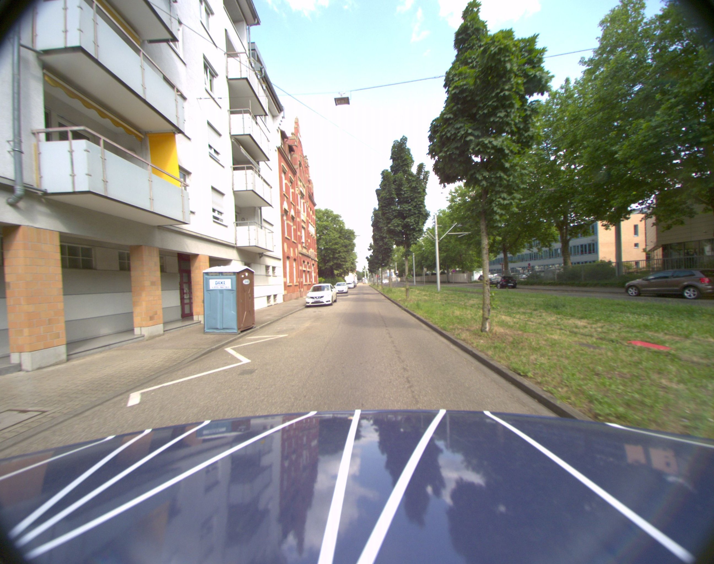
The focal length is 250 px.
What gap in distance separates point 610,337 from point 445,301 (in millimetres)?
9654

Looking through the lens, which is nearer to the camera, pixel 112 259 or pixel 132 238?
pixel 132 238

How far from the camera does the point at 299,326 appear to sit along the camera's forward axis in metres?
10.1

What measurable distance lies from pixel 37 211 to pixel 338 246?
4450cm

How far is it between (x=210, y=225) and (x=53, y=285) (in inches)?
237

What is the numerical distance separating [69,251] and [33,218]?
2.27m

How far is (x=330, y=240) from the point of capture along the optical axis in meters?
49.3

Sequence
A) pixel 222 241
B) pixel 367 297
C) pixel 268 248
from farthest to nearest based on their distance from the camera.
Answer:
pixel 367 297, pixel 268 248, pixel 222 241

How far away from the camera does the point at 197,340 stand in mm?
7827

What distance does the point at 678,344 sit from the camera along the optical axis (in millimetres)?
5020

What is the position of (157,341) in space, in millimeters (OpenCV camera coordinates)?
(-6221, 1747, 7767)

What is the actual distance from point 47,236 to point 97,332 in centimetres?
340

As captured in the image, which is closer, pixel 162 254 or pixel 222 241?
pixel 162 254

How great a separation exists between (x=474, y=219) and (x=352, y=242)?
46359 millimetres

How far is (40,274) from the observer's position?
5.04m

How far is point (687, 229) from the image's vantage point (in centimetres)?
2086

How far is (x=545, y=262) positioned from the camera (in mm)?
56736

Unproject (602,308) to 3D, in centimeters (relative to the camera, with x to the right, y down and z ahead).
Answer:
(971, 94, 999)

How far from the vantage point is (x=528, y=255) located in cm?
6246

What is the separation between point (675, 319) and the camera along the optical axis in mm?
7487

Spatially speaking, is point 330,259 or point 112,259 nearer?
point 112,259

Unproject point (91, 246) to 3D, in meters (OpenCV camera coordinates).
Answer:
(-6.71, -0.97, 6.29)

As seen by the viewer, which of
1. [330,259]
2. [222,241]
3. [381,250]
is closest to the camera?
[222,241]
